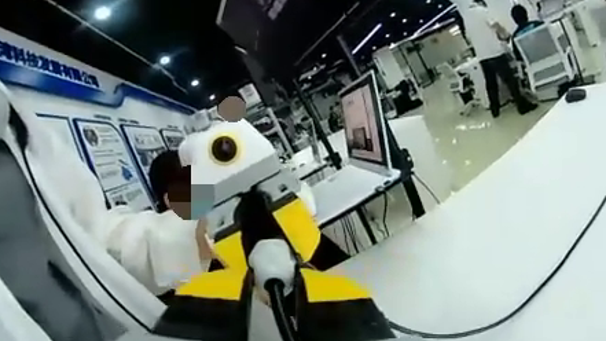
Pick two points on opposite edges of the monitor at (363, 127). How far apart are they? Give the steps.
True size: about 22.8 cm
Opposite edges: (357, 79), (369, 163)
Apparent size = sqrt((369 - 357)^2 + (163 - 79)^2) = 85 px
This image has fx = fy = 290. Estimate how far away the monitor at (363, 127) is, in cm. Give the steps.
Distance from the camera = focal length * true size / apparent size = 290 * 22.8 / 85 = 77.8 cm
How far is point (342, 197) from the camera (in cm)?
69.7
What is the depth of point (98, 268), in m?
0.258
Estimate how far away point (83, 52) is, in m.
2.310
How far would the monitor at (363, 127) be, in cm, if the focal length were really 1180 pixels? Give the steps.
Distance from the camera = focal length * true size / apparent size = 1180 * 22.8 / 85 = 316.5 cm
